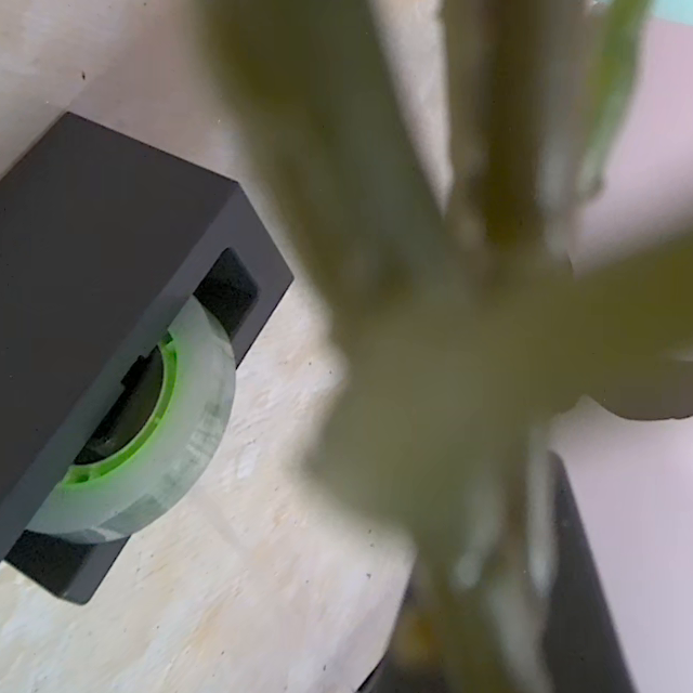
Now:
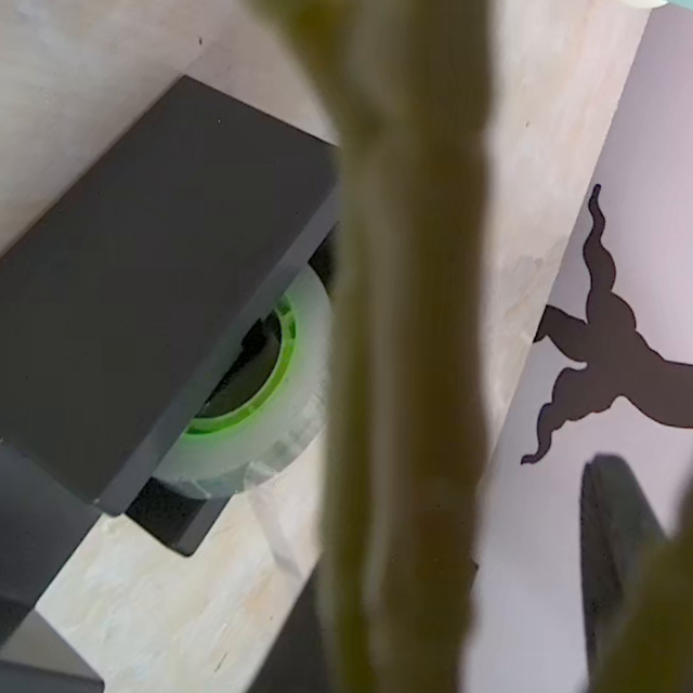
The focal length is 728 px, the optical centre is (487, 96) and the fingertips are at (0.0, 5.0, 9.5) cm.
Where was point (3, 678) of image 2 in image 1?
out of view
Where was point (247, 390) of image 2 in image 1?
[130, 430]
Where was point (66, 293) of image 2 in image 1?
out of view
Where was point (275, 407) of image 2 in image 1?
[160, 441]
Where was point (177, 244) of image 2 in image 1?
[57, 284]
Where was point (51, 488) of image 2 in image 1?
out of view
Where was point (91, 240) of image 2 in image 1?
out of view
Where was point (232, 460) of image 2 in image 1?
[120, 501]
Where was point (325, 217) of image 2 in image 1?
[212, 241]
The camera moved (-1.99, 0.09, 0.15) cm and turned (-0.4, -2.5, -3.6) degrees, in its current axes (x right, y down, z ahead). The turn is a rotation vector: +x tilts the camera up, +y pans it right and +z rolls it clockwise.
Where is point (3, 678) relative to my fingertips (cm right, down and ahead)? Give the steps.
Same point in image 1: out of view, so can't triangulate
Depth ≈ 11.7 cm
Right of the camera ≈ -7.8 cm
Down from the camera ≈ 8.8 cm
From the fingertips = (right, down, depth) − fingertips = (-7.8, 8.8, 11.7) − (0.0, 5.0, 9.5) = (-7.8, 3.8, 2.2) cm
Is that point where the fingertips would close? no
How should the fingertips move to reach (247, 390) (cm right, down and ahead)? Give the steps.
Same point in image 1: (130, 430)
Lens distortion: small
With the camera's turn undone = (130, 430) rotated by (0.4, 2.5, 3.6) degrees = (150, 396)
Parallax in x = 150 − 247 = -97 px
Pixels from centre = 150 − 487 = -337 px
Depth = (focal length × move right − pixels from centre × move ahead) ÷ parallax = (728 × (-1.99) − (-337) × 0.15) ÷ (-97) = (-1448.72 − (-50.55)) ÷ (-97) = -1398.17 ÷ (-97) = 14.4 cm
Right of the camera ≈ -4.8 cm
Down from the camera ≈ 5.5 cm
From the fingertips = (right, down, depth) − fingertips = (-4.8, 5.5, 14.4) − (0.0, 5.0, 9.5) = (-4.8, 0.5, 4.9) cm
Is that point where the fingertips would close? no
